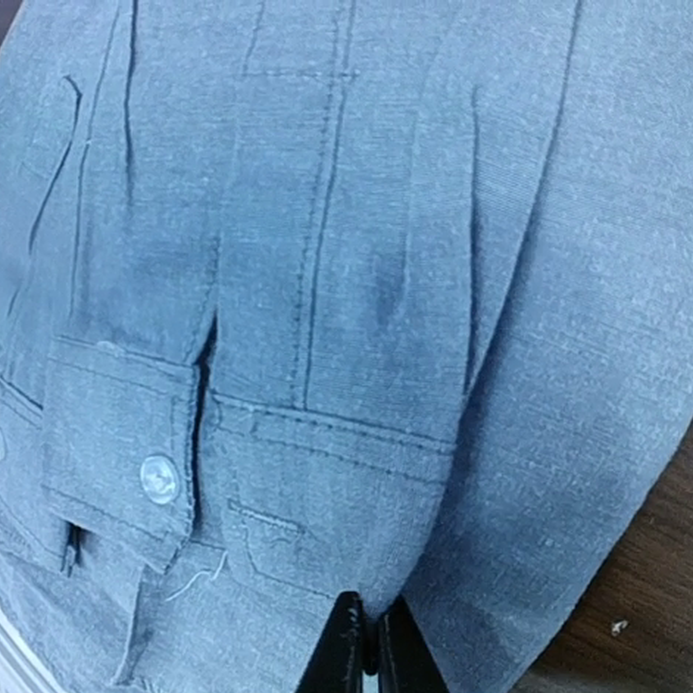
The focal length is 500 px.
Q: How far would my fingertips travel in a straight line to get to the grey cloth seen at [340, 295]? Roughly is fine.
A: 6 centimetres.
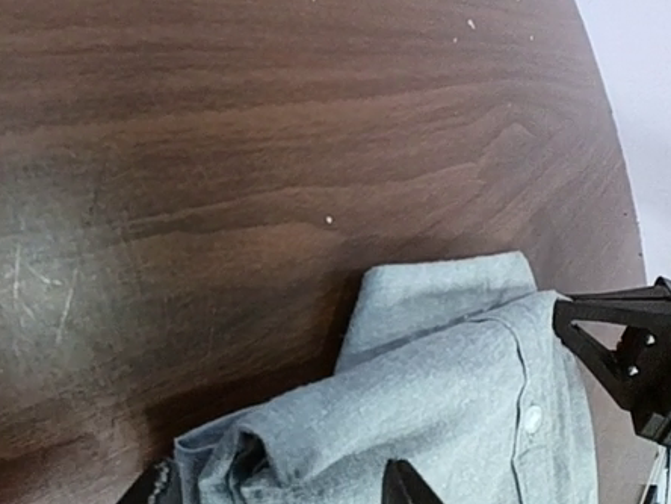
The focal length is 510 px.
Q: How far would my fingertips travel in a straight line to get to the grey shirt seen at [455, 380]? Roughly is fine.
A: 9 centimetres.
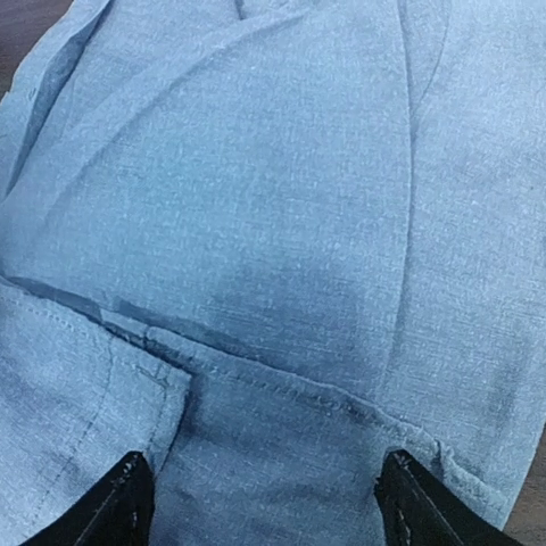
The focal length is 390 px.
Q: How far would my fingertips travel in a straight line to get to the cloth seen at [269, 236]? Roughly is fine.
A: 6 centimetres.
